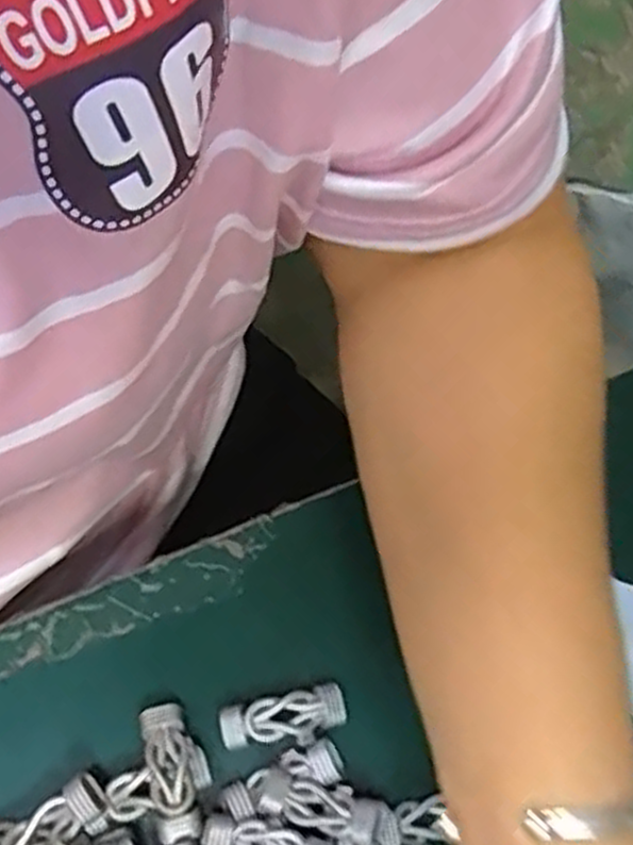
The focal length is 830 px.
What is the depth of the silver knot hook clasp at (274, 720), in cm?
30.8
